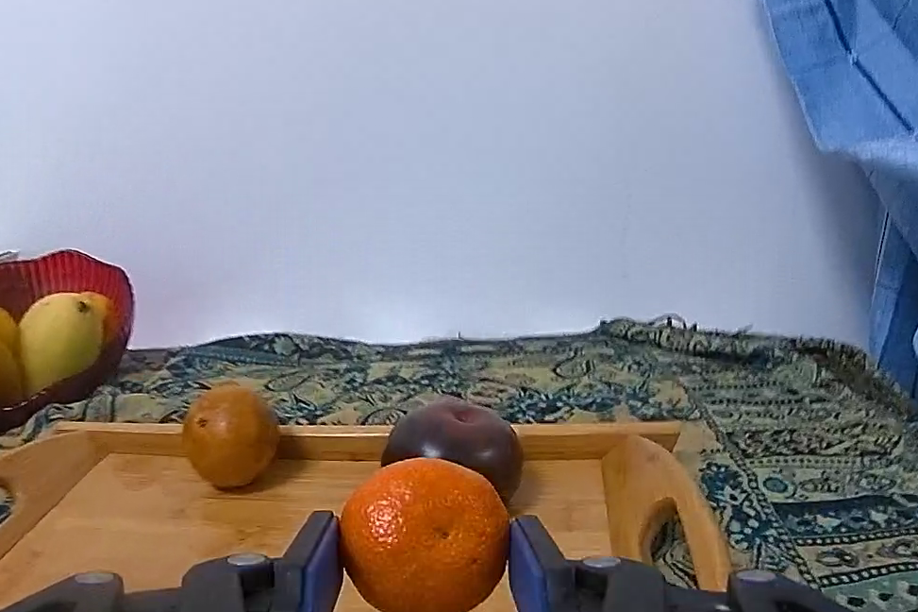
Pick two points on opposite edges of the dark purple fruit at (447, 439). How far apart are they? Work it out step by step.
Real span ≈ 6.1 cm
Endpoints: (396, 424), (522, 462)
Apparent span = √((522 - 396)² + (462 - 424)²) = 132 px
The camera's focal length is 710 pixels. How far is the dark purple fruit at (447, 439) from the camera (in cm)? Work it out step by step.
Depth = focal length · real span / apparent span = 710 · 6.1 / 132 = 32.8 cm
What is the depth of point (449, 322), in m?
0.743
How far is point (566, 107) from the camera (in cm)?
66.3
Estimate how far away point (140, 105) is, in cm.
70.6
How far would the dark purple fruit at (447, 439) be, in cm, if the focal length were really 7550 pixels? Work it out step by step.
Depth = focal length · real span / apparent span = 7550 · 6.1 / 132 = 348.9 cm
